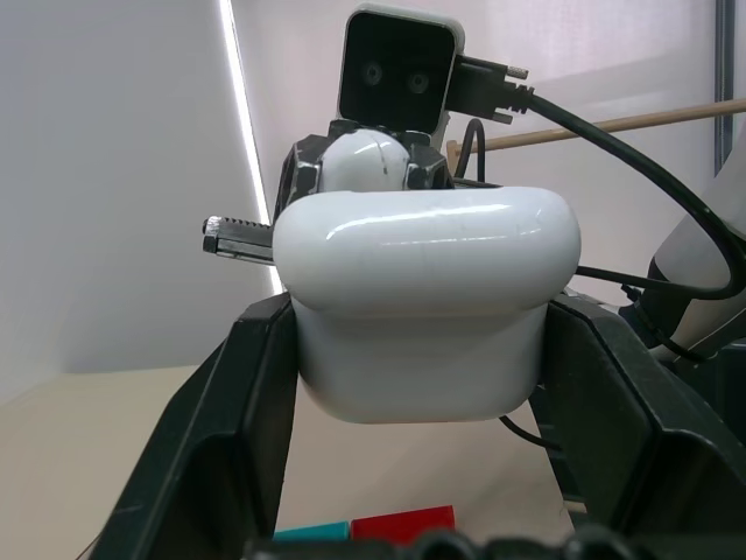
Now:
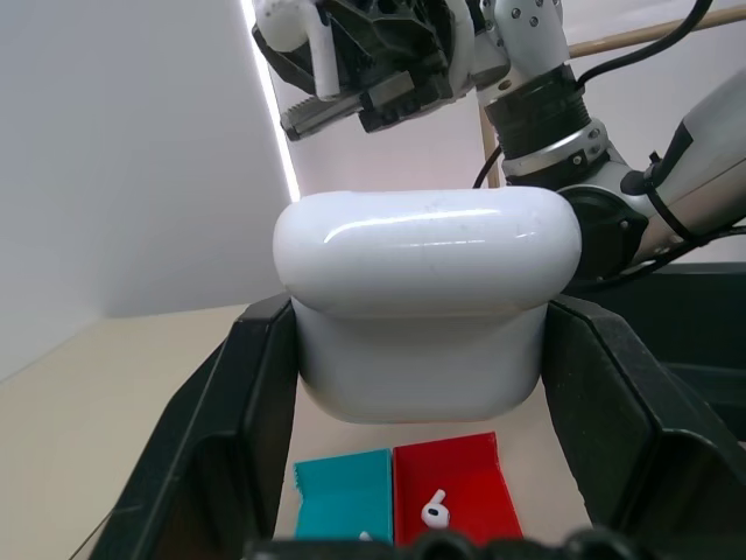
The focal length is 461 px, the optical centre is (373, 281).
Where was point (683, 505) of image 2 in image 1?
on the gripper
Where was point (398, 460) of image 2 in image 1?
[355, 529]
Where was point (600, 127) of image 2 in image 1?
hidden
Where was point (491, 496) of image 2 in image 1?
out of view
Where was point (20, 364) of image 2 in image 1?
out of view
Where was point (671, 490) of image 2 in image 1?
on the gripper
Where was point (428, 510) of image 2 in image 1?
out of view
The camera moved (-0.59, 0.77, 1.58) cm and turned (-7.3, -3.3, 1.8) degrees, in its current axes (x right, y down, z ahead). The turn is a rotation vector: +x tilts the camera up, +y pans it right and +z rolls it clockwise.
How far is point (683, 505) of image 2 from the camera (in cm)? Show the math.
Same point in image 1: it moves with the camera, so can't triangulate
Estimated depth: about 6.1 cm
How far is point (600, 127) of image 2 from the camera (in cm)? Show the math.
Same point in image 1: hidden, so can't triangulate
Estimated depth: about 29.4 cm
